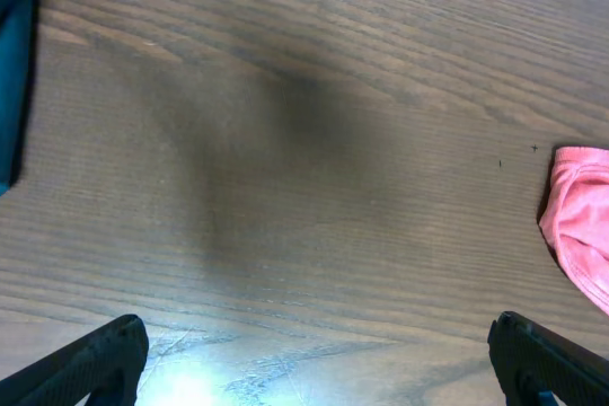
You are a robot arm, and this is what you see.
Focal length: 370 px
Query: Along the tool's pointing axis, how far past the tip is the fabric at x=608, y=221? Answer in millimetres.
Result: 193 mm.
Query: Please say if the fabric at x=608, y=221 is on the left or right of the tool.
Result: Right.
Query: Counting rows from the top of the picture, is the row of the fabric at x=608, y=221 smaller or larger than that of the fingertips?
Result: Smaller.
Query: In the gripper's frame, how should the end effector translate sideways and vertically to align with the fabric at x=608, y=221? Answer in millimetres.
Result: 239 mm right / 74 mm down.
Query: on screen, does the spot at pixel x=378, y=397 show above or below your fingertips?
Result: Below.
